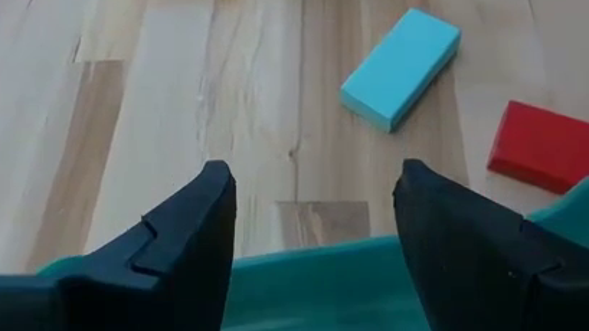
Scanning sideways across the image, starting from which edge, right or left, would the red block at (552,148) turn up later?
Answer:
Left.
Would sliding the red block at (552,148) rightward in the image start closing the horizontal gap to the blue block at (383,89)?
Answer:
No.
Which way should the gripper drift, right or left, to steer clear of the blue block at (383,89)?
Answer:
Left.
